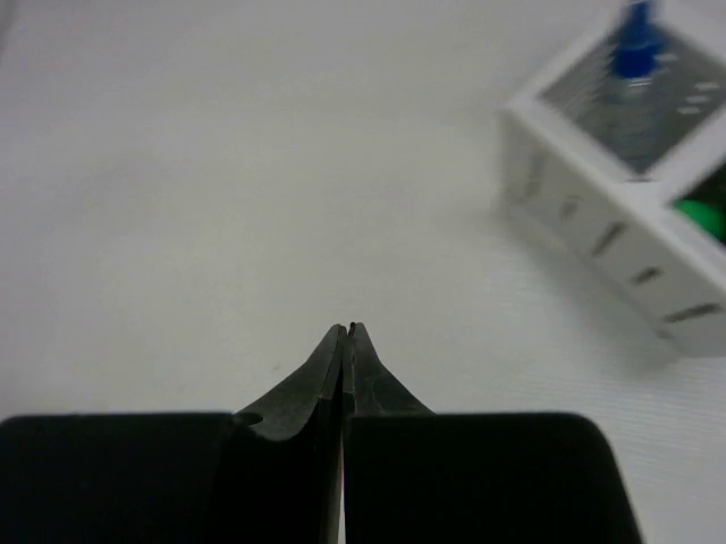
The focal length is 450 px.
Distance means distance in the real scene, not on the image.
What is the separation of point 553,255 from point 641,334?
3.39 inches

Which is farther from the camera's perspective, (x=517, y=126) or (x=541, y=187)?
(x=541, y=187)

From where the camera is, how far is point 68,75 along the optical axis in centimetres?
57.7

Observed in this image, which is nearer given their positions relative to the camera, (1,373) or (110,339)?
(110,339)

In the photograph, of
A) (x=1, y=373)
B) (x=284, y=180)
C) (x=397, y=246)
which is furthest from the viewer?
(x=1, y=373)

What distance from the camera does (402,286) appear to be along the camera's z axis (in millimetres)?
392

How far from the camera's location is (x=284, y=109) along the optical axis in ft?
1.523

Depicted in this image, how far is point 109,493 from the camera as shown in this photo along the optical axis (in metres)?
0.031

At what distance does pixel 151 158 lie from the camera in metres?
0.507

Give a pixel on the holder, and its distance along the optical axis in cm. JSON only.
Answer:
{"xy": [618, 217], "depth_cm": 25.0}

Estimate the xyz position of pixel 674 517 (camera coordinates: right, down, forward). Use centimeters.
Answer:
(21.2, 16.6, 30.4)

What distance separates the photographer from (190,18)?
531mm

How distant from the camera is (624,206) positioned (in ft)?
0.770

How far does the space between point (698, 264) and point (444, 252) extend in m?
0.193

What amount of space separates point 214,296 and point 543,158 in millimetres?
327

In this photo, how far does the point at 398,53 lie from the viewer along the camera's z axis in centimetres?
43.6

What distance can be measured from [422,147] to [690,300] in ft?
0.797

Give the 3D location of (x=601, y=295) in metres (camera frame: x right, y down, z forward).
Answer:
(0.182, 0.015, 0.343)
